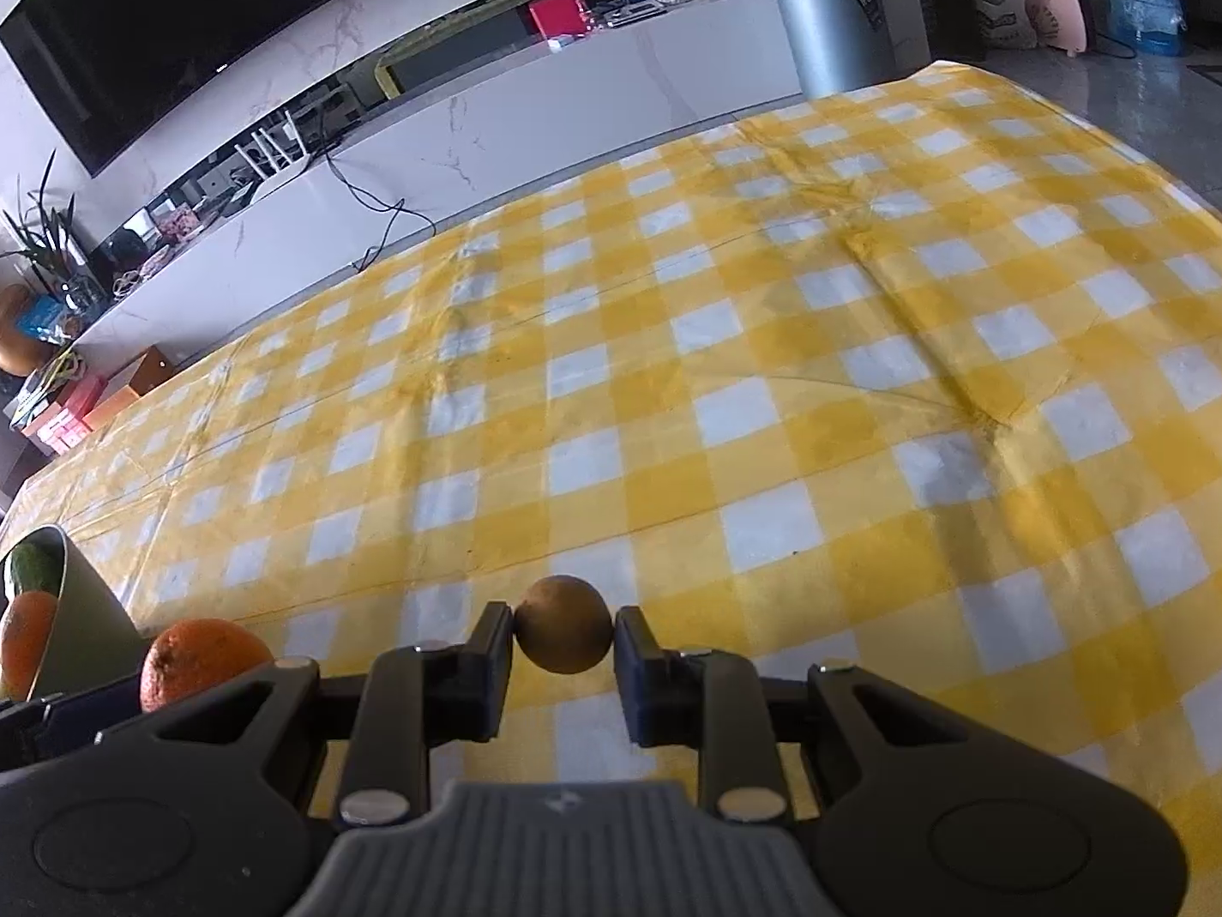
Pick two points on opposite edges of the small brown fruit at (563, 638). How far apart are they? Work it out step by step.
Physical span ~ 2.1 cm
Edges: (563, 575), (563, 674)
Span in pixels = 674 - 575 = 99 px
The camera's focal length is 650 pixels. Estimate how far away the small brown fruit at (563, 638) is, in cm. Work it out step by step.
Depth = focal length * physical span / span in pixels = 650 * 2.1 / 99 = 13.8 cm
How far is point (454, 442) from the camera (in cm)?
29.4
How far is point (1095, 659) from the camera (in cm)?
12.6
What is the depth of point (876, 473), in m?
0.194
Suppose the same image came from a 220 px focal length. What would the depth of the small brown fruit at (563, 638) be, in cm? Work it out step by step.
Depth = focal length * physical span / span in pixels = 220 * 2.1 / 99 = 4.7 cm
